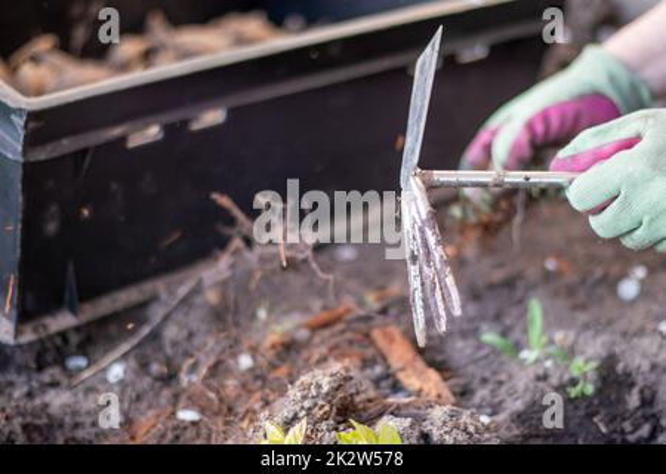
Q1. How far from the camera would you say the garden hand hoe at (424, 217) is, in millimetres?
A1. 1043 mm

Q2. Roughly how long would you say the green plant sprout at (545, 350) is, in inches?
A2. 3.9 in

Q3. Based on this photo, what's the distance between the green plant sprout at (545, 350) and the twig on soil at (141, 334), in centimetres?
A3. 33.6 cm

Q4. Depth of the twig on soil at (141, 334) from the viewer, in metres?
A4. 1.300 m

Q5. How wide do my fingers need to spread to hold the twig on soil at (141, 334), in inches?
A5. 0.3 in

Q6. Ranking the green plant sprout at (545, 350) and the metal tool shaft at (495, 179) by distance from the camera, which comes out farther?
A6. the green plant sprout

